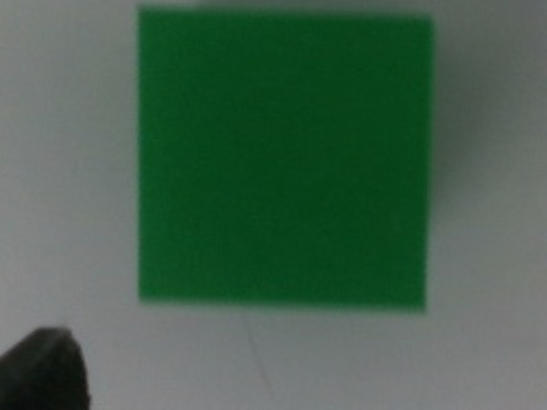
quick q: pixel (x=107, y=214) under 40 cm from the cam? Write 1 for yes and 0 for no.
1
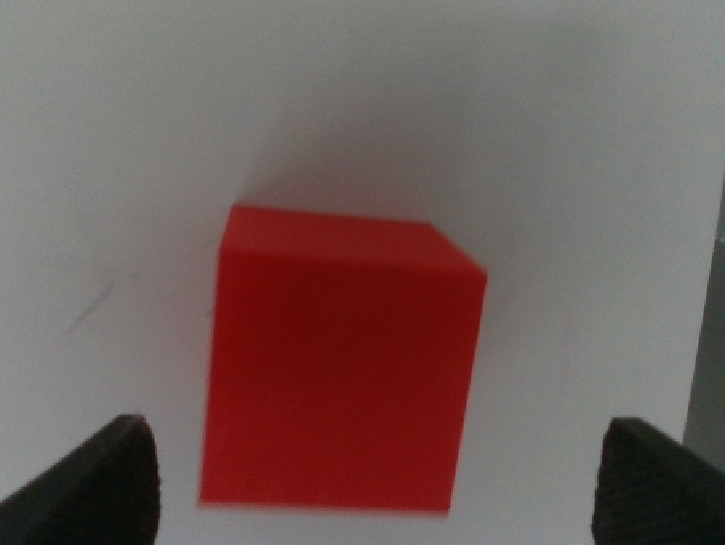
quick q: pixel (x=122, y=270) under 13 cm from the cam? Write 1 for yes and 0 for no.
0
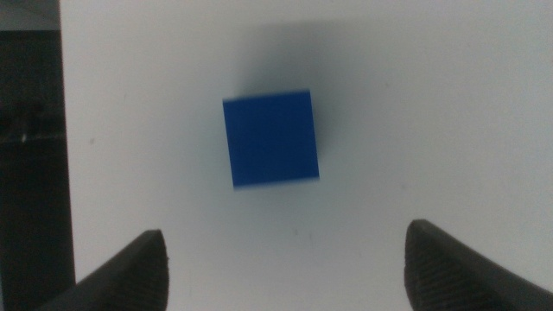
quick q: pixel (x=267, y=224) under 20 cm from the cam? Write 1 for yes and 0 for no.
0
